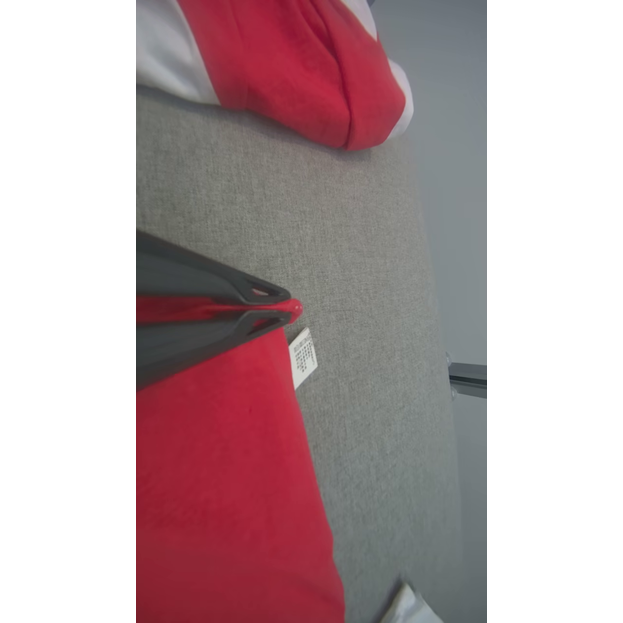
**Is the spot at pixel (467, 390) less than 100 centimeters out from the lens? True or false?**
true

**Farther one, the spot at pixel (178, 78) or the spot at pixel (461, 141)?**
Of the spot at pixel (178, 78) and the spot at pixel (461, 141), the one sitting further away is the spot at pixel (461, 141).

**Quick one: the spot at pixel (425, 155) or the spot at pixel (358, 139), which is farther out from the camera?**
Checking the spot at pixel (358, 139) against the spot at pixel (425, 155), the farther from the camera turns out to be the spot at pixel (425, 155).

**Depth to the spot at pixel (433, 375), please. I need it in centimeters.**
From the viewpoint of this photo, the spot at pixel (433, 375) is 23.5 centimeters away.

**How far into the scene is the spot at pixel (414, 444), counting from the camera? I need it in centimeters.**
In camera coordinates, the spot at pixel (414, 444) has a depth of 20.0 centimeters.

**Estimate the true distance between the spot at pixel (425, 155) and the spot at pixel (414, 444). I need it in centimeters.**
Going straight from the spot at pixel (425, 155) to the spot at pixel (414, 444) covers 57.1 centimeters.

